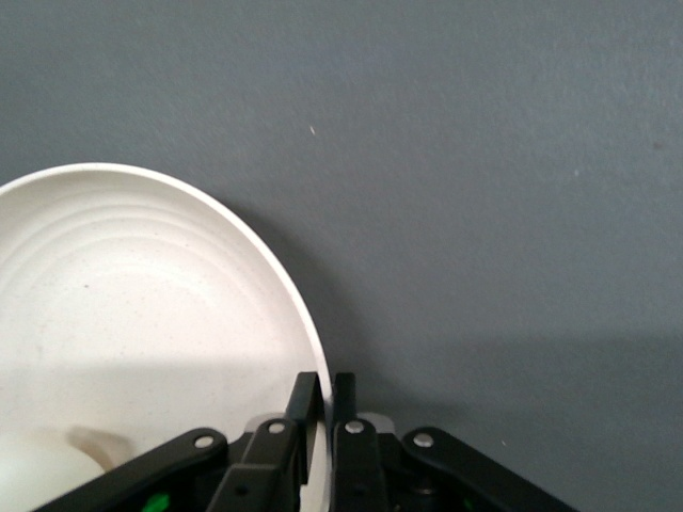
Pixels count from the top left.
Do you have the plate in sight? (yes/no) yes
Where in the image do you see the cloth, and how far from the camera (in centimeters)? This photo doesn't show any cloth.
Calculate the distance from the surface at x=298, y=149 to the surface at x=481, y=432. 14.6 cm
